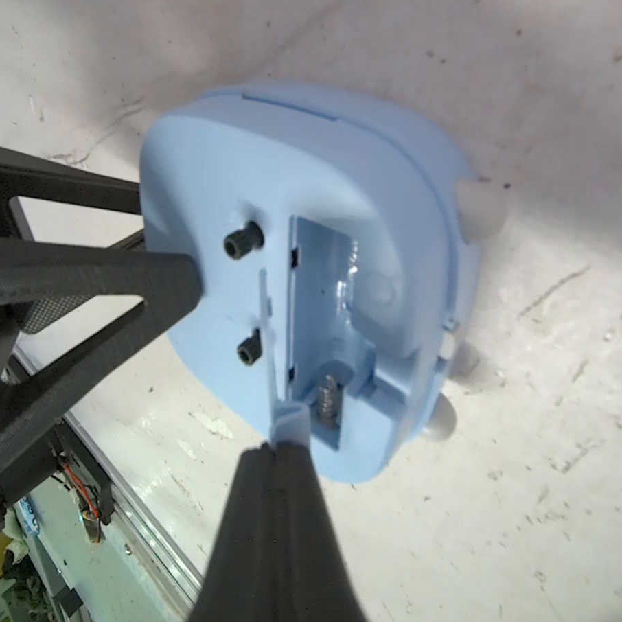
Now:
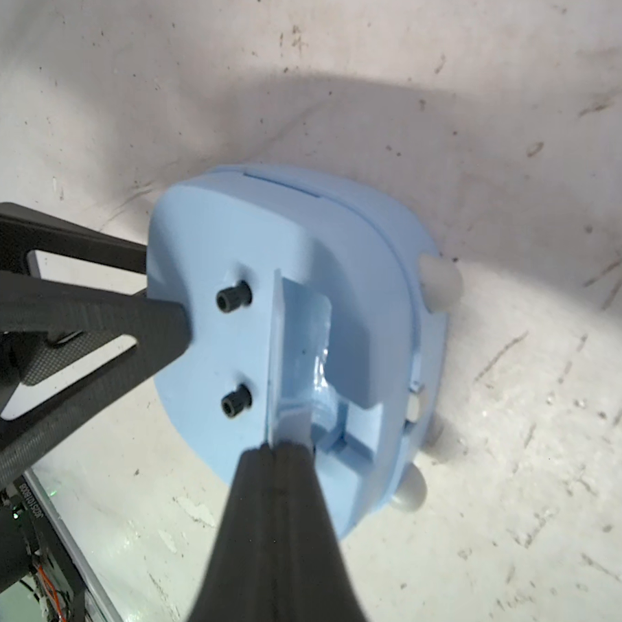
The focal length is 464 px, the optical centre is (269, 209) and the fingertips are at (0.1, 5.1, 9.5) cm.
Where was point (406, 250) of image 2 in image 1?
[442, 180]
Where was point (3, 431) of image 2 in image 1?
[10, 398]
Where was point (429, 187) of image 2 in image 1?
[480, 100]
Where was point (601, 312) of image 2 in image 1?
out of view
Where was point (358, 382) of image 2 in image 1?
[388, 330]
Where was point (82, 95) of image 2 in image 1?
out of view
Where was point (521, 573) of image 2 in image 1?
[555, 495]
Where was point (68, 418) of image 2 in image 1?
[79, 382]
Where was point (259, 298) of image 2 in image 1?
[272, 241]
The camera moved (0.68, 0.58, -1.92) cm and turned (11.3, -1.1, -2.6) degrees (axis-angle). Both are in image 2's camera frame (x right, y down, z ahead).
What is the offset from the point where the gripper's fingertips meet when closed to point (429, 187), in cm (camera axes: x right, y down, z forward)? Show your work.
In image 1: (480, 100)
Lens distortion: small
Without the rotation = (480, 100) rotated by (-11.3, 1.1, 2.6) degrees = (488, 203)
Shift in x = 488 - 429 = 59 px
Pixels from centre = 488 - 269 = 219 px
Depth = (focal length × move right - pixels from centre × move ahead) / shift = (464 × 0.68 - 219 × (-1.92)) / 59 = (315.52 - (-420.48)) / 59 = 736 / 59 = 12.5 cm
Right of the camera = (x - centre x) × depth / focal length = (429 - 269) × 12.5 / 464 = 4.3 cm
Down from the camera = (y - centre y) × depth / focal length = (187 - 209) × 12.5 / 464 = -0.6 cm
From the fingertips = (right, down, depth) - fingertips = (4.3, -0.6, 12.5) - (0.1, 5.1, 9.5) = (4.2, -5.7, 3.0) cm
Between the fingers? no
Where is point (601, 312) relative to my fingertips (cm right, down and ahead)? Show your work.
In image 1: out of view, so can't triangulate
Depth ≈ 10.2 cm
Right of the camera ≈ 7.3 cm
Down from the camera ≈ 2.1 cm
From the fingertips = (right, down, depth) - fingertips = (7.3, 2.1, 10.2) - (0.1, 5.1, 9.5) = (7.2, -3.0, 0.7) cm
Between the fingers? no
